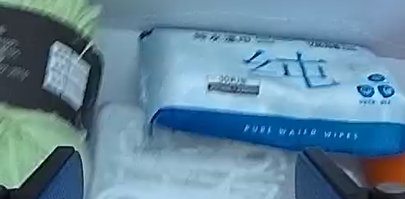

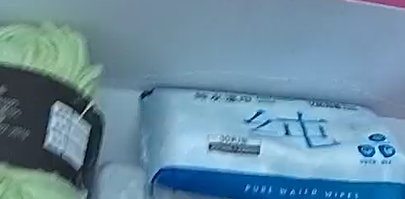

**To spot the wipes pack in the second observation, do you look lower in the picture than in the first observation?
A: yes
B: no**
A

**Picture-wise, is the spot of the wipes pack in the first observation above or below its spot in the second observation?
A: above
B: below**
A

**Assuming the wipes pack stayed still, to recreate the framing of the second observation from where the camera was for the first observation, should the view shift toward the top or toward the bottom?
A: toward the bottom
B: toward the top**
B

